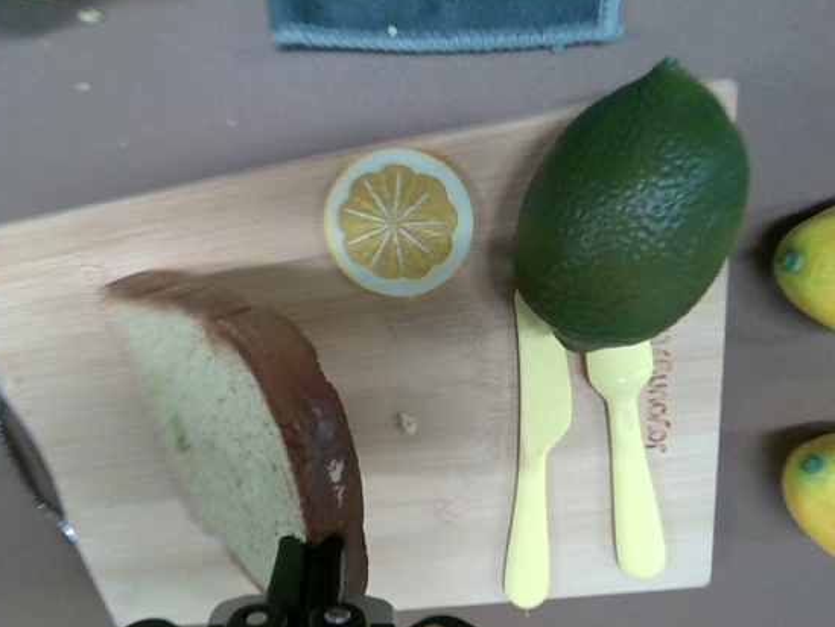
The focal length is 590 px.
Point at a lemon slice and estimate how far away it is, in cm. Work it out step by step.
Pixel: (397, 209)
Edge pixels: (324, 222), (472, 222)
Size in the image = 472 - 324 = 148 px
Actual size: about 5.8 cm
Depth = focal length * actual size / size in the image = 590 * 5.8 / 148 = 23.1 cm
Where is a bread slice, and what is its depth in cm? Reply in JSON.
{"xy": [248, 411], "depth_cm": 16.3}
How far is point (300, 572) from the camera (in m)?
0.138
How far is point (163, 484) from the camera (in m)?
0.302
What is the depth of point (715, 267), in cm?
17.8
